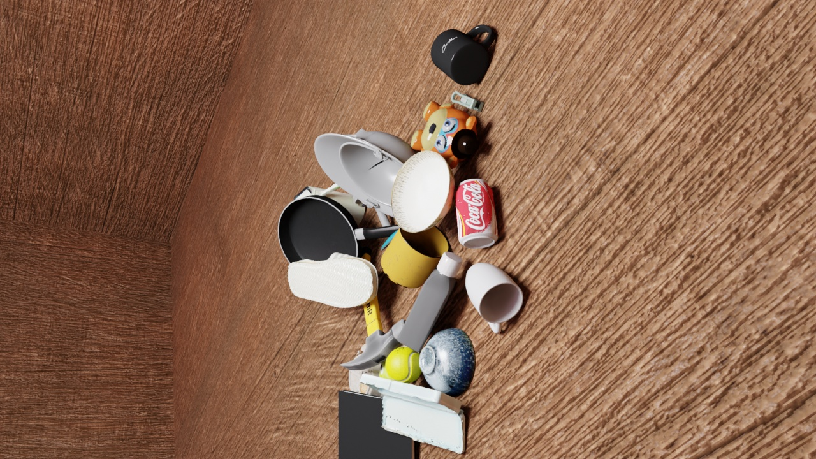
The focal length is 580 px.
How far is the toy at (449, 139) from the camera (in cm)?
106.4
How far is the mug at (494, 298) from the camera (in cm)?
91.6
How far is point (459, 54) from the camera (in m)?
1.031
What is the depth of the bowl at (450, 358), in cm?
99.4
